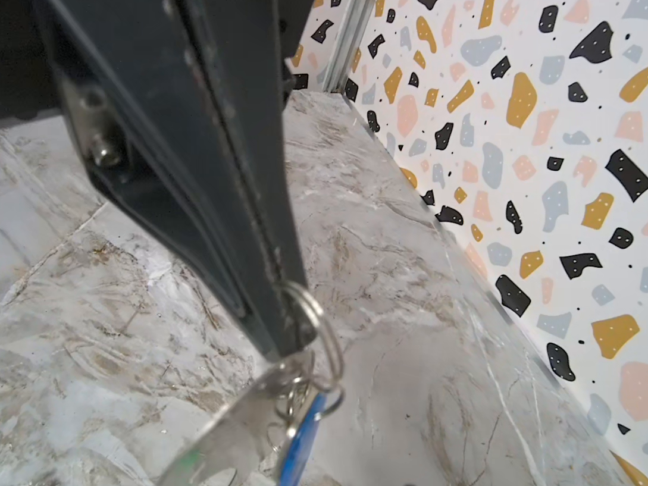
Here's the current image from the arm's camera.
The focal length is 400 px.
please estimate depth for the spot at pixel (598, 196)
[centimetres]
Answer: 47.8 centimetres
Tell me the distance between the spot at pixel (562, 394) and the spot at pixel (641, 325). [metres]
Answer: 0.120 metres
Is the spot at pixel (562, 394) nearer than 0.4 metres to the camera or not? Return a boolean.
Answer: False
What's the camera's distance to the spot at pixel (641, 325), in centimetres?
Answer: 44.7 centimetres
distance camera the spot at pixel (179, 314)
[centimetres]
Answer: 37.4 centimetres
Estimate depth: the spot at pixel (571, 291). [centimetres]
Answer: 50.7 centimetres
